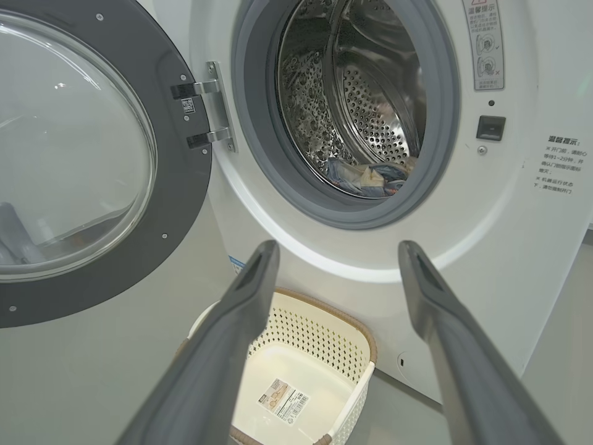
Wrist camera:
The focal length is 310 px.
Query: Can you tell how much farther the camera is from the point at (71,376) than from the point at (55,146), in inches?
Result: 10.9 inches
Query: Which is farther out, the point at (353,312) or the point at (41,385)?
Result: the point at (41,385)
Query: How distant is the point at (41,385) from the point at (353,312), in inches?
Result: 26.9 inches
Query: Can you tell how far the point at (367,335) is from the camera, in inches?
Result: 18.2 inches
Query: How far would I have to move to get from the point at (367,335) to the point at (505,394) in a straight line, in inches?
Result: 17.2 inches
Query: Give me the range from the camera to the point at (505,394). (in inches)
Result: 2.2 inches
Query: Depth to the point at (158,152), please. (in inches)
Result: 18.1 inches
